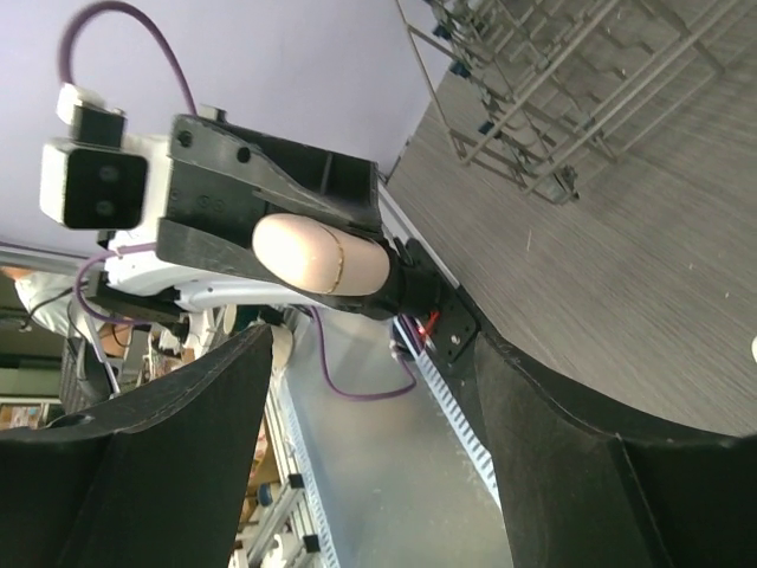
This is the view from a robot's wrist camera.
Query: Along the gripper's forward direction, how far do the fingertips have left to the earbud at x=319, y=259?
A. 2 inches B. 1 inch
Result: B
